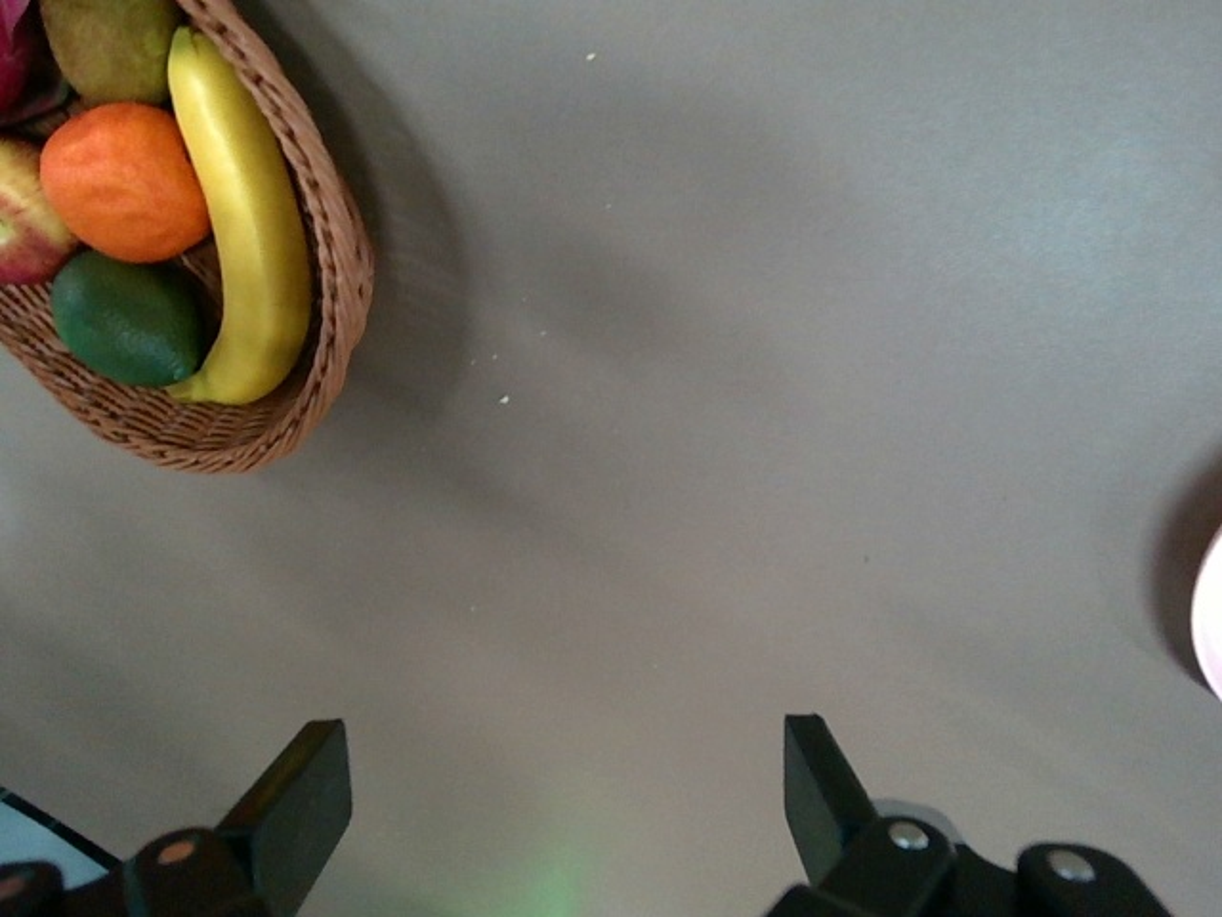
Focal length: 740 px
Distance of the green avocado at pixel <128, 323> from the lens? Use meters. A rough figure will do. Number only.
0.38
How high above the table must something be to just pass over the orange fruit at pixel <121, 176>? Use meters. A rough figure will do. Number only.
0.08
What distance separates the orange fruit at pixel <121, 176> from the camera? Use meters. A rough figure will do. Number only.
0.34
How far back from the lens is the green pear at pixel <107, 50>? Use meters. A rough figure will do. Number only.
0.34
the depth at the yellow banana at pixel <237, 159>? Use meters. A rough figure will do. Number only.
0.35
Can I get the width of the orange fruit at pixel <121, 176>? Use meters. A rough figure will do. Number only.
0.06
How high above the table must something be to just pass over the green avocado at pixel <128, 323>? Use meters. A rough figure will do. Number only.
0.07
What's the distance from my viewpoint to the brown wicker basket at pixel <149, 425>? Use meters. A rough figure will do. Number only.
0.42
